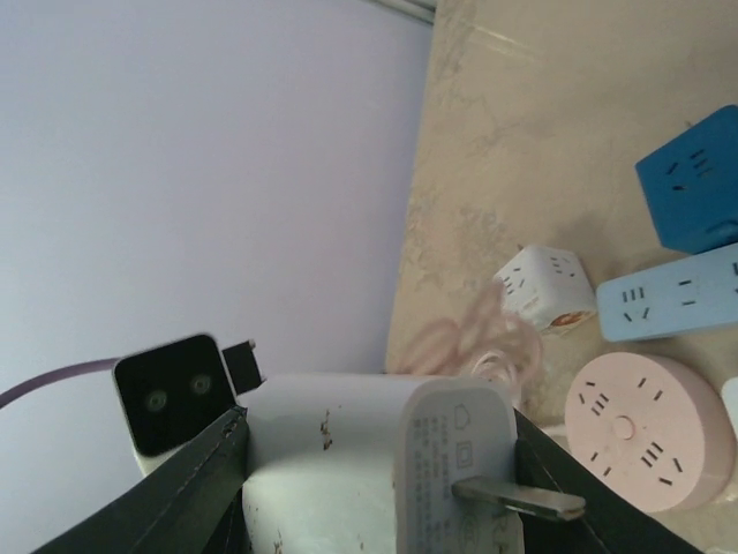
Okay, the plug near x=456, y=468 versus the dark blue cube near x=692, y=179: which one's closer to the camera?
the plug
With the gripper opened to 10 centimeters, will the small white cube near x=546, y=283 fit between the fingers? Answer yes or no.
yes
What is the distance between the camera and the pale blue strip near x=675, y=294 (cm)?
28.1 centimeters
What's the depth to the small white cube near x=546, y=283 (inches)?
13.6 inches
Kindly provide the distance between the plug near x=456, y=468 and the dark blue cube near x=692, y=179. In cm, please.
26.0 centimeters
